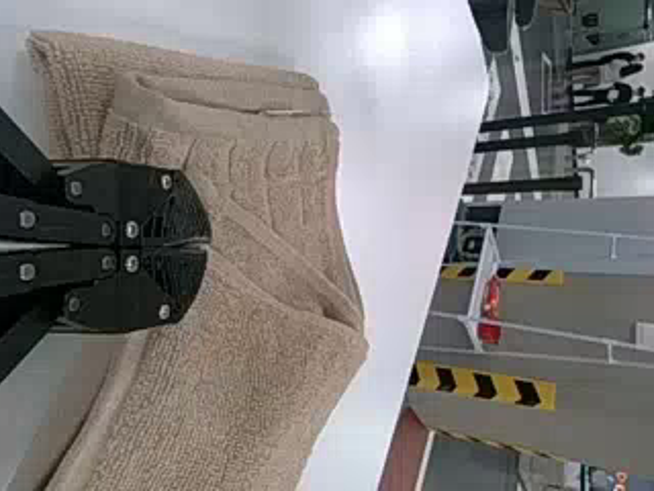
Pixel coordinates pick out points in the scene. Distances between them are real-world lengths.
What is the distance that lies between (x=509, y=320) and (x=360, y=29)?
202.5cm

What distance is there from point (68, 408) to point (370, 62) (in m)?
0.365

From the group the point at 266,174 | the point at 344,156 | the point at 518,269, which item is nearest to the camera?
the point at 266,174

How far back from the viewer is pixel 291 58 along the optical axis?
326 mm

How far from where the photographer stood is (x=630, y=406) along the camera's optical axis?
5.483 ft

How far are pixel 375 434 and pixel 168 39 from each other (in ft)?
1.213

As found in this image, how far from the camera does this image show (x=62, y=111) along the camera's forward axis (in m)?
0.187

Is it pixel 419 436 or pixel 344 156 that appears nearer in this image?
pixel 344 156

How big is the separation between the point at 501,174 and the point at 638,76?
5954 millimetres

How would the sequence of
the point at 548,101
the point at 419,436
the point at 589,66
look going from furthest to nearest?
the point at 589,66
the point at 548,101
the point at 419,436

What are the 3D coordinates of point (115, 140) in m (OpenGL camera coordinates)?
(-0.089, 0.045, -0.194)

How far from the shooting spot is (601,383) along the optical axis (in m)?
1.763

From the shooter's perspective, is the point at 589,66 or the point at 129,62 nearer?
the point at 129,62

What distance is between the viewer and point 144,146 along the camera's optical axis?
19.8cm

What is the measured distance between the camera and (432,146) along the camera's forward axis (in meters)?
0.542

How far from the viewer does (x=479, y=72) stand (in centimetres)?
71.3

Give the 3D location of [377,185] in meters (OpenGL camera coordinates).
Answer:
(0.049, 0.058, -0.428)

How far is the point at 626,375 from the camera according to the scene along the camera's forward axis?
173.6cm

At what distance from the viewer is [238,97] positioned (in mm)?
237

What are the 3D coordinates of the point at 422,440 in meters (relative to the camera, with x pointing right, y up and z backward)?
(0.601, -1.228, -2.749)

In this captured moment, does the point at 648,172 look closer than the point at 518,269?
No

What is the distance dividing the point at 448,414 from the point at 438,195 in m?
2.128
